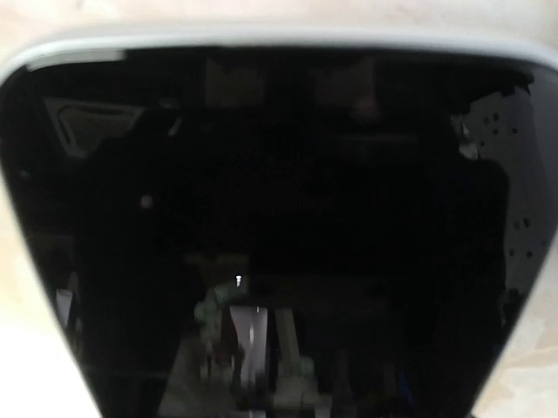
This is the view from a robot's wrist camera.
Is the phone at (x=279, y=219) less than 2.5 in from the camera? no
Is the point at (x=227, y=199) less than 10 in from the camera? yes
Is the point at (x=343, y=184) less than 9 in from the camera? yes
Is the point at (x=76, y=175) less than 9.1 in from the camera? yes
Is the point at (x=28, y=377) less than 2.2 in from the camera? no
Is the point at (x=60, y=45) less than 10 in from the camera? yes
